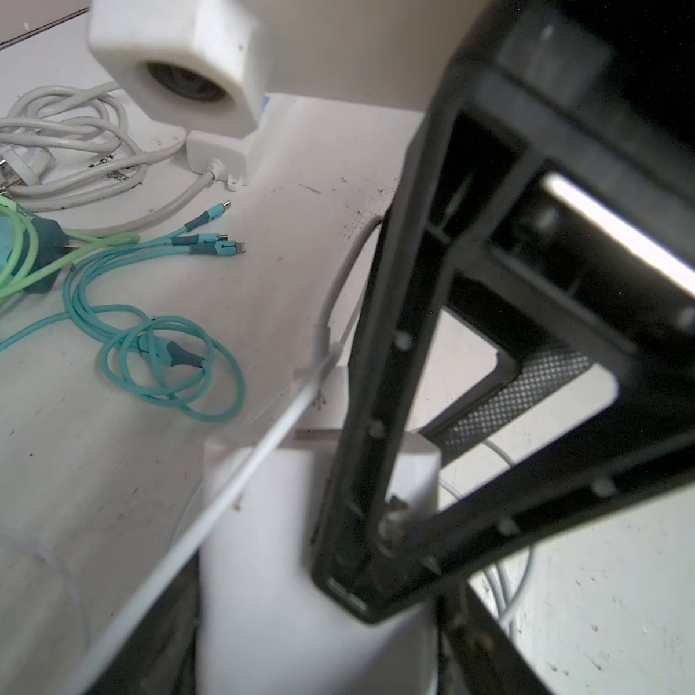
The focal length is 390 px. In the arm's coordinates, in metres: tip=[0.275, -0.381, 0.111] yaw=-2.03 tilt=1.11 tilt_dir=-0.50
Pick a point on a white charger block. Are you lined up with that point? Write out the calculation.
White charger block: pixel (240, 153)
Where the gripper would land if lowered straight down: (310, 565)
Gap right in the picture ~ -0.049 m
Gap up in the picture ~ 0.277 m
Picture right, in the arm's axes = (cos(yaw), sin(yaw)) = (cos(-2.03), sin(-2.03)) = (-0.443, -0.896)
Picture up, in the arm's axes = (-sin(yaw), cos(yaw)) = (0.896, -0.443)
Move = gap right * picture right + gap up * picture up = -0.049 * (-0.443, -0.896) + 0.277 * (0.896, -0.443) = (0.270, -0.079) m
Target = tip + move = (0.275, -0.381) + (0.270, -0.079) = (0.545, -0.460) m
Length of the move = sqrt(0.270**2 + (-0.079)**2) = 0.281 m
Lined up (within 0.02 m)? 0.281 >= 0.02, so no
